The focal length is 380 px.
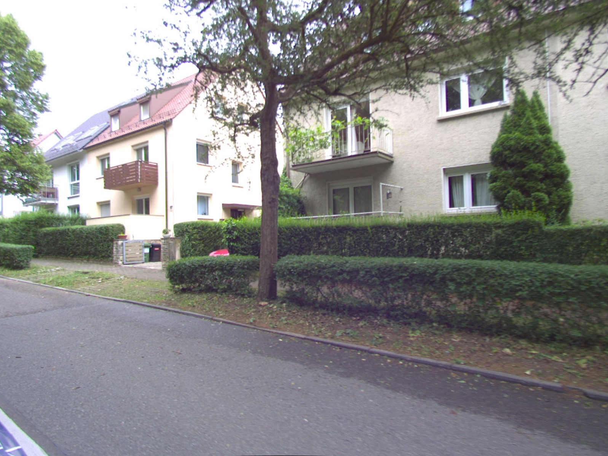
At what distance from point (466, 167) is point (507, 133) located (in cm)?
180

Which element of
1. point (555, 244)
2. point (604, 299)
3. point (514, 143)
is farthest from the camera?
point (514, 143)

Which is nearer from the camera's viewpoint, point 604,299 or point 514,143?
point 604,299

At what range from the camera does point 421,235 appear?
9344 millimetres

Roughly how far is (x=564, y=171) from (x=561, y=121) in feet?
5.56

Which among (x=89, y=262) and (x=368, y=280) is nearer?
(x=368, y=280)

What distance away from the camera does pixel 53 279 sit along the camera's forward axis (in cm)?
1139

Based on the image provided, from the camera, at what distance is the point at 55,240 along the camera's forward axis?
20.2 meters

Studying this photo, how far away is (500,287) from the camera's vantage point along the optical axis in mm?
4755

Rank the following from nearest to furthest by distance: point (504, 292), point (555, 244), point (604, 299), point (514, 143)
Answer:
point (604, 299)
point (504, 292)
point (555, 244)
point (514, 143)

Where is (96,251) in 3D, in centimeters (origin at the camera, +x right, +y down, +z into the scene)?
(-1001, 111, 1776)

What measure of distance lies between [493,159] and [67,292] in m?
11.7

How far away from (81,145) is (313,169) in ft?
62.1

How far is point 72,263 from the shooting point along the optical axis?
18.0m

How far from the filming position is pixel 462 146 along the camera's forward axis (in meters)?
11.5

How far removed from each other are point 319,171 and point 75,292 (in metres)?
8.83

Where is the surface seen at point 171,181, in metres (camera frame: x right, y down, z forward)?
(-6.78, -2.33, 19.06)

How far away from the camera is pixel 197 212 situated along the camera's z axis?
66.6 feet

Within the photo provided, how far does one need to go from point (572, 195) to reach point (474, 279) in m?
6.15

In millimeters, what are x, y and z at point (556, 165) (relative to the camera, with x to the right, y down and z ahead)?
(5949, -1452, 9311)

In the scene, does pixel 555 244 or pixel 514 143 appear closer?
pixel 555 244

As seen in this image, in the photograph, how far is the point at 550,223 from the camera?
787 centimetres

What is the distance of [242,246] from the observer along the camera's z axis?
1232cm
